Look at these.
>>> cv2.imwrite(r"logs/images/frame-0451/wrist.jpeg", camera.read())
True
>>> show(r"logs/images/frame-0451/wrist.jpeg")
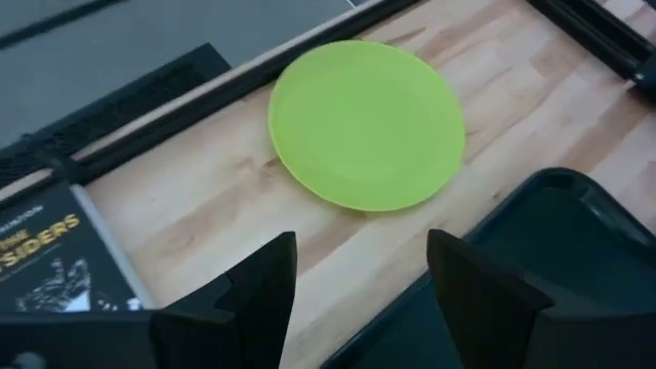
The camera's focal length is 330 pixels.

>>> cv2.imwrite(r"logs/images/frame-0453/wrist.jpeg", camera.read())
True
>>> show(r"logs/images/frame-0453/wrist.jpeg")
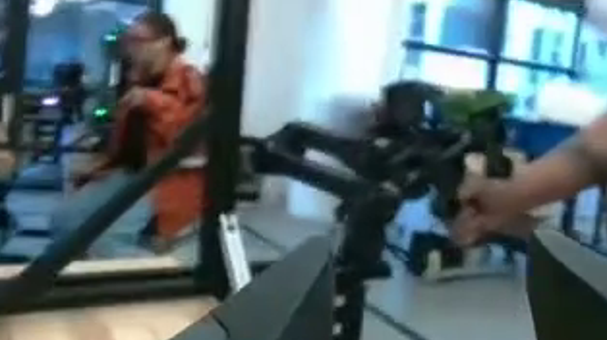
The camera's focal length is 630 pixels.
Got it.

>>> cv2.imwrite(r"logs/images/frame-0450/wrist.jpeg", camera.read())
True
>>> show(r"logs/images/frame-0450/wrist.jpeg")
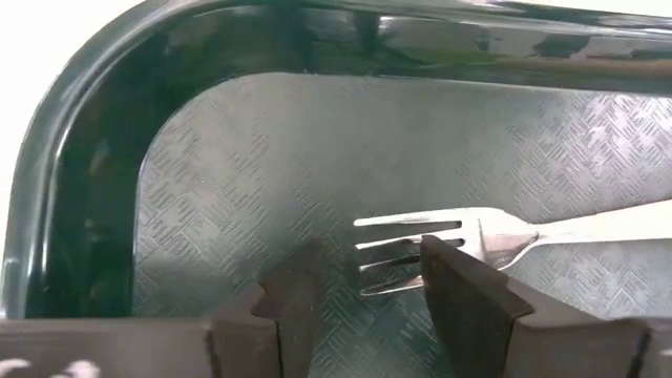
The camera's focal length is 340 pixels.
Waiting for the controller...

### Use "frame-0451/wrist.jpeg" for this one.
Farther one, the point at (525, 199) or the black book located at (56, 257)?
Probably the point at (525, 199).

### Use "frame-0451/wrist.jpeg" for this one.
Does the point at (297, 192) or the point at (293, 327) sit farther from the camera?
The point at (297, 192), by depth.

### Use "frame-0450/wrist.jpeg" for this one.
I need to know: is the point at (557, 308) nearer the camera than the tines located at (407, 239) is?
yes

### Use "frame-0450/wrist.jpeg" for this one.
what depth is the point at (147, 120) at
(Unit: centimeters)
That's 10.7 centimeters.

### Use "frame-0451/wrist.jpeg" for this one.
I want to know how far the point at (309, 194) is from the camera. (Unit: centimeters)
I'd estimate 39.3 centimeters.

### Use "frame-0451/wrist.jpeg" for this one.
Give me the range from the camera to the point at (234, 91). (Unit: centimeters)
It's 42.5 centimeters away.

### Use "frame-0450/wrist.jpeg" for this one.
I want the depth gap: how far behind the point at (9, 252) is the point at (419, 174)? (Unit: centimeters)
By about 3.9 centimeters.

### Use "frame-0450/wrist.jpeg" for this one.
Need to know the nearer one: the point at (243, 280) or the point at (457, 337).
The point at (457, 337), I think.

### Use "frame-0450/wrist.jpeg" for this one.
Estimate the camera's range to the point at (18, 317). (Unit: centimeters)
Somewhere near 8.2 centimeters.

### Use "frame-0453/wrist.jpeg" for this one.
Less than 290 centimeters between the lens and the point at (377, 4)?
no

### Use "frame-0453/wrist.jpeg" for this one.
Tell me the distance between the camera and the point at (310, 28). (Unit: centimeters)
Around 468.2 centimeters.

